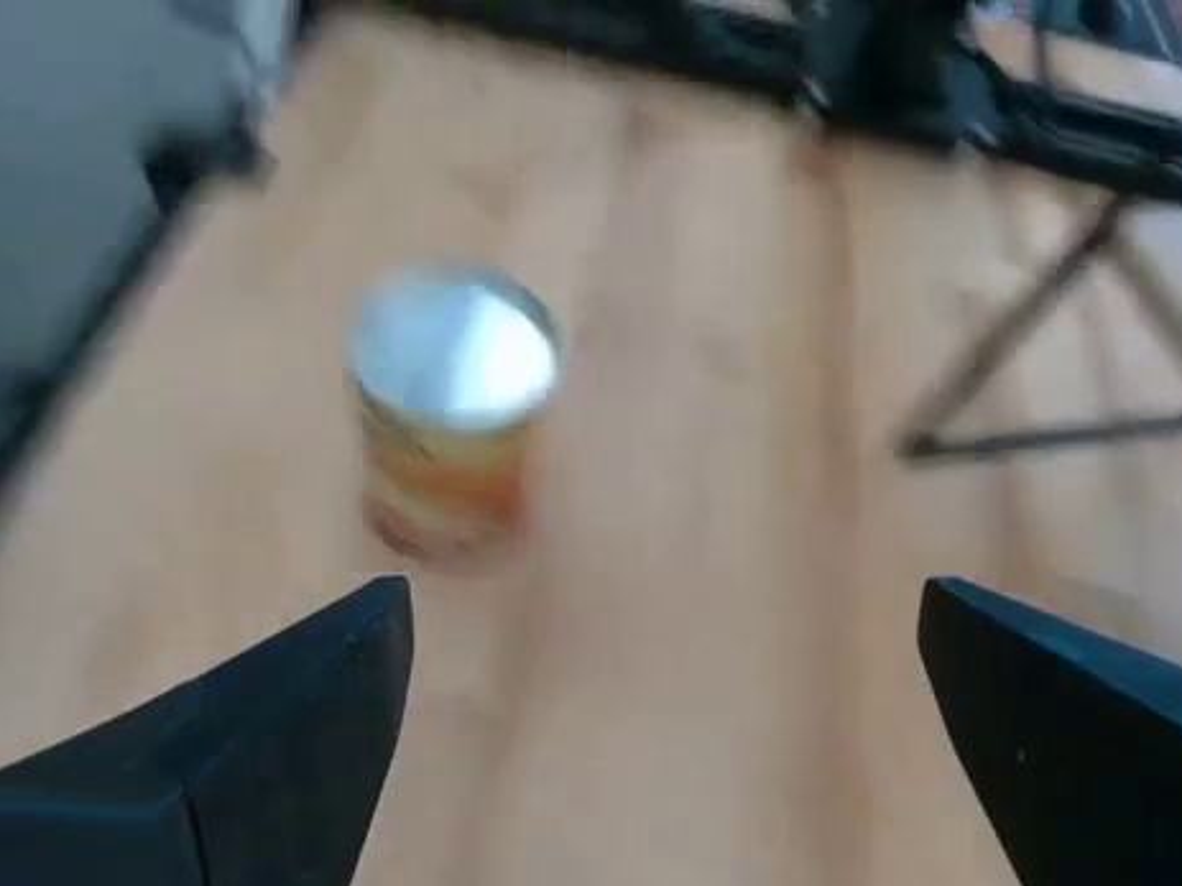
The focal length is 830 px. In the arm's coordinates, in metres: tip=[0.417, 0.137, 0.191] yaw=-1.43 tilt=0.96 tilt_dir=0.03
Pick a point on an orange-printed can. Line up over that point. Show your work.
Orange-printed can: pixel (450, 345)
Spot straight below the gripper: (537, 856)
Error right in the image ≈ -0.043 m
Error up in the image ≈ 0.129 m
Image right, in the arm's axes = (cos(yaw), sin(yaw)) = (cos(-1.43), sin(-1.43)) = (0.140, -0.990)
Image up, in the arm's axes = (-sin(yaw), cos(yaw)) = (0.990, 0.140)
Move = error right × image right + error up × image up = -0.043 × (0.140, -0.990) + 0.129 × (0.990, 0.140) = (0.122, 0.061) m
New position = tip + move = (0.417, 0.137) + (0.122, 0.061) = (0.539, 0.198) m
Distance to move = √(0.122² + 0.061²) = 0.136 m
Already lined up (within 0.02 m)? 0.136 ≥ 0.02, so no
